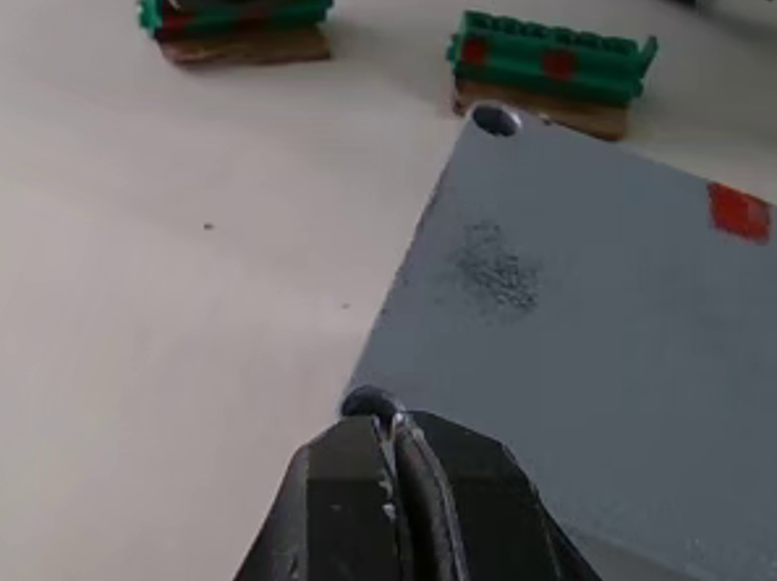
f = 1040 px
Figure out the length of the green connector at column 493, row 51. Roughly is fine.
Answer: Approximately 5 centimetres
